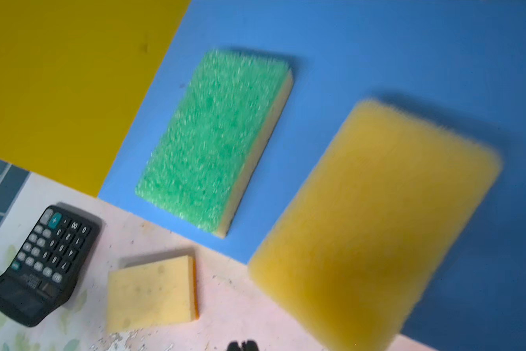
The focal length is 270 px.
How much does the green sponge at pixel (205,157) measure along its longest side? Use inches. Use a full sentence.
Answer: Based on the photo, the length of the green sponge at pixel (205,157) is estimated at 4.5 inches.
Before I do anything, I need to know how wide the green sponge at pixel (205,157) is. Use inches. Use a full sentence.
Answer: The estimated width of the green sponge at pixel (205,157) is 2.7 inches.
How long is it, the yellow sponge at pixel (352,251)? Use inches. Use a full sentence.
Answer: At full length, the yellow sponge at pixel (352,251) measures close to 4.3 inches.
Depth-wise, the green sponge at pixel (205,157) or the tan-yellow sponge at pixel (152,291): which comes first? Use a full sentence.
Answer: Of the tan-yellow sponge at pixel (152,291) and the green sponge at pixel (205,157), the one nearer the lens is the green sponge.
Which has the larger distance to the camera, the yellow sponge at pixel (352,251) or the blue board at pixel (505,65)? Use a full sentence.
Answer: Of the yellow sponge at pixel (352,251) and the blue board at pixel (505,65), the one with the larger depth is the blue board.
